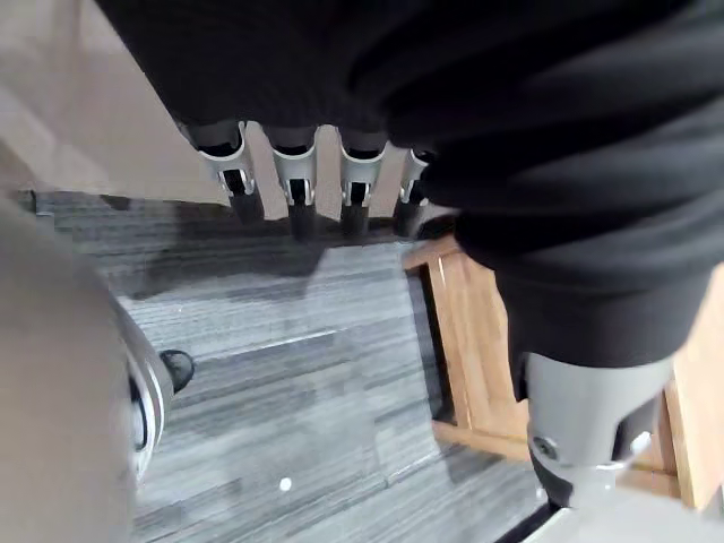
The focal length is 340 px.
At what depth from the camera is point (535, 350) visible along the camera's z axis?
0.09 m

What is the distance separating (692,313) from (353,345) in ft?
2.27

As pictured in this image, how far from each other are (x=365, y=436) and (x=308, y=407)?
0.479 ft

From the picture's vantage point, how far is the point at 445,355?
2.712 ft

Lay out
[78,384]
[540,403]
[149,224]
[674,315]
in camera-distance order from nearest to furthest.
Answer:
[674,315]
[540,403]
[78,384]
[149,224]

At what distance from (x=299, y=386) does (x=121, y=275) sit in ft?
1.20

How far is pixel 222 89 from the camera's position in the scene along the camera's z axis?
3.12 inches

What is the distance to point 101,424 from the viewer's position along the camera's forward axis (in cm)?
16.4

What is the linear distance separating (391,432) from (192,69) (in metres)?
0.79

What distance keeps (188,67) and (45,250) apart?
0.16 metres

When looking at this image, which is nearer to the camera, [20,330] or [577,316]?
[577,316]

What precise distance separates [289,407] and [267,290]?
0.23 metres

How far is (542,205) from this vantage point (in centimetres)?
6.1

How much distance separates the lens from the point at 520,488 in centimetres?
92.5

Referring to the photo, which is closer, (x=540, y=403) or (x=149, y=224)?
(x=540, y=403)

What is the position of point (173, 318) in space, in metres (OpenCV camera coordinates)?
(-0.344, 0.062, 0.595)

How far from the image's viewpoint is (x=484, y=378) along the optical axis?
73.6 centimetres

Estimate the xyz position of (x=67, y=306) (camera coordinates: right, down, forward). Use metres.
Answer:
(-0.146, 0.011, 0.164)

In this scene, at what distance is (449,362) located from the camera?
81.1cm

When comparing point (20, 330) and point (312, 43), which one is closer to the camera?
point (312, 43)

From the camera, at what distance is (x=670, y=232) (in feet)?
0.19

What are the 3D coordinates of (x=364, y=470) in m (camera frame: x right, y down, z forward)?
(-0.014, 0.393, 0.717)

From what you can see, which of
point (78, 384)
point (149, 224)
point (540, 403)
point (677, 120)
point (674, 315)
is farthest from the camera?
point (149, 224)
